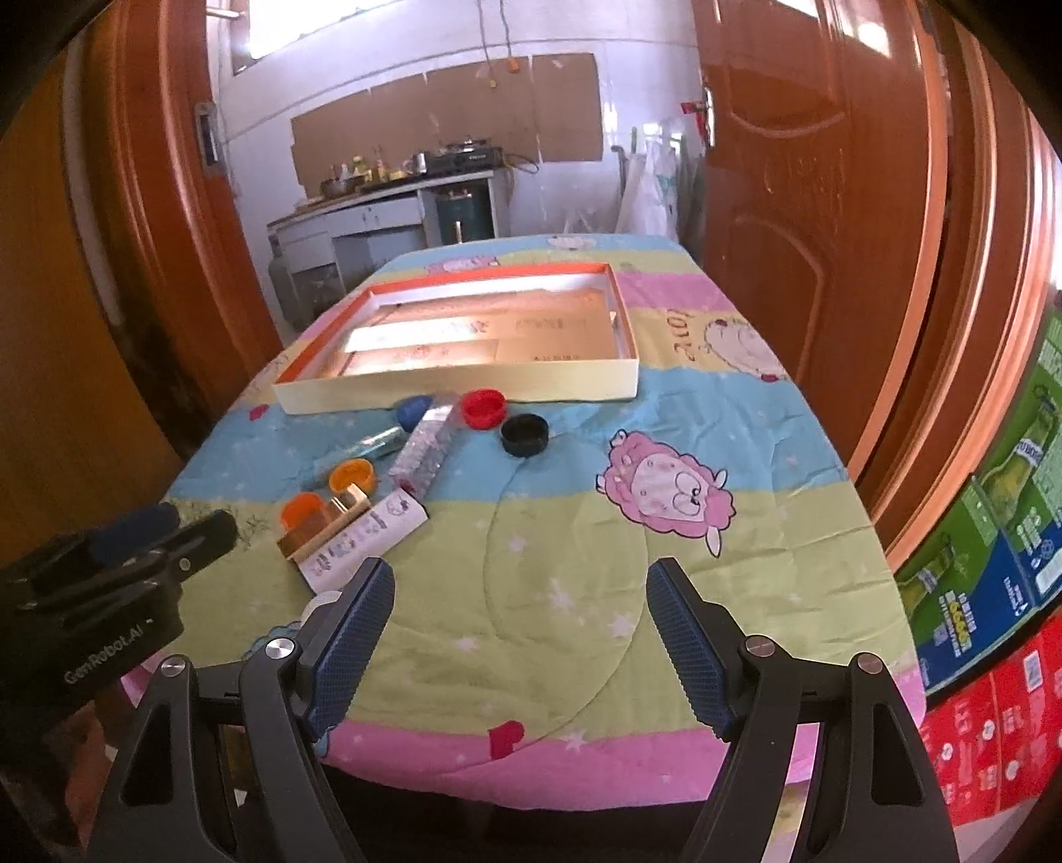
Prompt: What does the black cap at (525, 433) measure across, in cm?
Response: 3.0 cm or so.

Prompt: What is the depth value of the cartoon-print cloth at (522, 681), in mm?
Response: Approximately 152 mm.

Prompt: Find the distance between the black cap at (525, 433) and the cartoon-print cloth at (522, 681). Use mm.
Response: It comes to 149 mm.

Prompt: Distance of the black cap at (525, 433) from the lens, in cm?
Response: I'd estimate 25.5 cm.

